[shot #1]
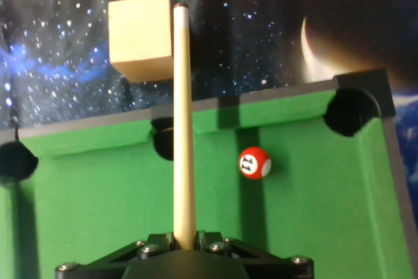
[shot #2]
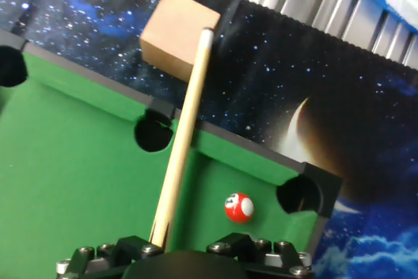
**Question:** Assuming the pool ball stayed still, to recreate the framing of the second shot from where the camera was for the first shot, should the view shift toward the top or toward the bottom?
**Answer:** toward the top

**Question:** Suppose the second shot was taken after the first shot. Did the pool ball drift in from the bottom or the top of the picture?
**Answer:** the top

